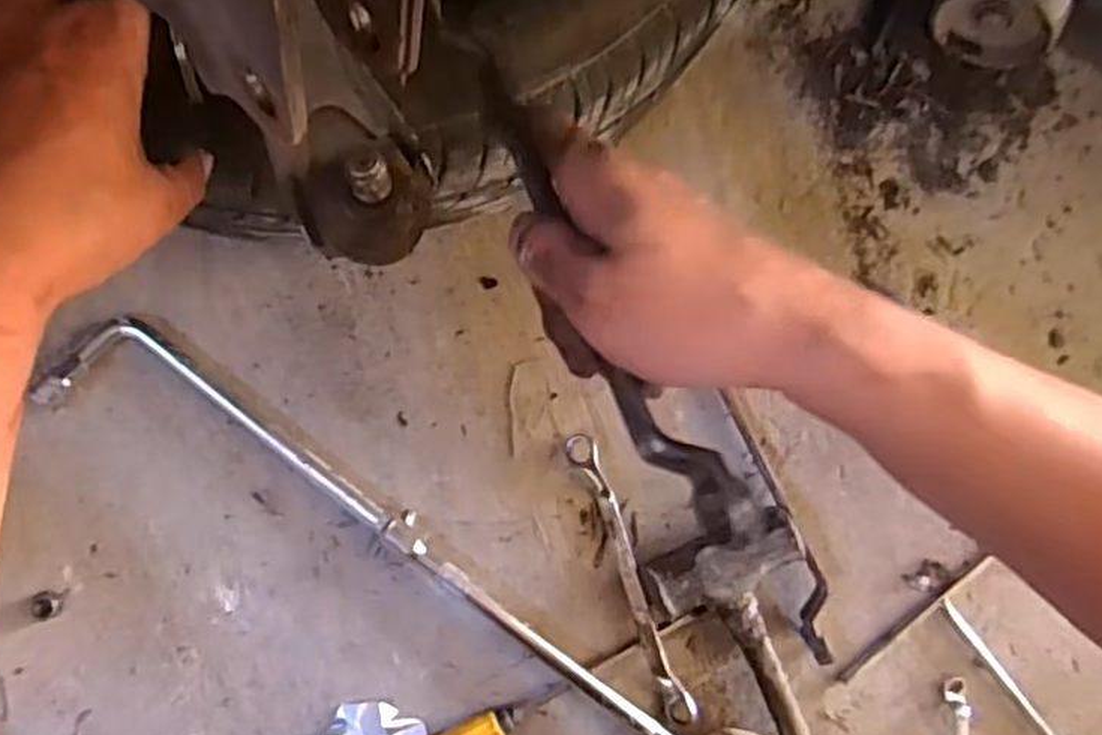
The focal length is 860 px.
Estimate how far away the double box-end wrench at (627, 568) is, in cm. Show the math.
Edges: (573, 436), (688, 732)
True span across the view ≈ 22.5 cm
Span in pixels = sqrt((688 - 573)^2 + (732 - 436)^2) = 318 px
Distance from the camera = focal length * true span / span in pixels = 860 * 22.5 / 318 = 60.8 cm
